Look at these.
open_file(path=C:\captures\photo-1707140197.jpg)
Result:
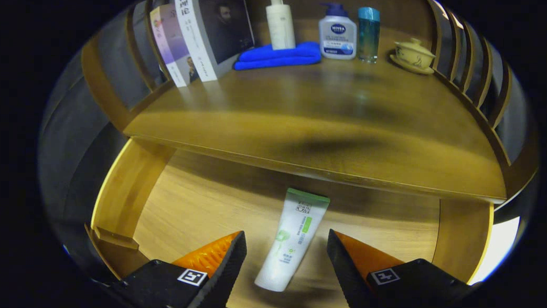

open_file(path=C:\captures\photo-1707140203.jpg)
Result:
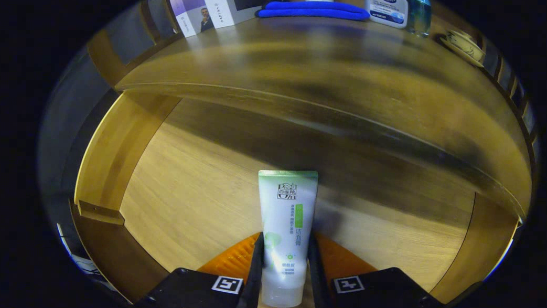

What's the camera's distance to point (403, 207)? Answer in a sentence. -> The distance from the camera to point (403, 207) is 13.2cm.
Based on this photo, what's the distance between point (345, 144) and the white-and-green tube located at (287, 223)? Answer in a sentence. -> Measured in 3D, the distance from point (345, 144) to the white-and-green tube located at (287, 223) is 12.2cm.
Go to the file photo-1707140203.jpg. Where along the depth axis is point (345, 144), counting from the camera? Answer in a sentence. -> The distance between the lens and point (345, 144) is 17.9cm.
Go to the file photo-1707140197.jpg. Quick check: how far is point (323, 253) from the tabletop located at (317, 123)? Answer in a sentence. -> Point (323, 253) and the tabletop located at (317, 123) are 16.8cm apart.
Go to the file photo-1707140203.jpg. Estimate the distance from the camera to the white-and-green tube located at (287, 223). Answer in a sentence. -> The range from the camera to the white-and-green tube located at (287, 223) is 10.5cm.
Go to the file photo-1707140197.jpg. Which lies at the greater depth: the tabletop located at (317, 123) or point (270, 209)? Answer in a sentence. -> Between the tabletop located at (317, 123) and point (270, 209), the greater distance from the camera belongs to point (270, 209).
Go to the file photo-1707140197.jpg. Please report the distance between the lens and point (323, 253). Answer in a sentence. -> From the lens, point (323, 253) is about 16.5cm away.
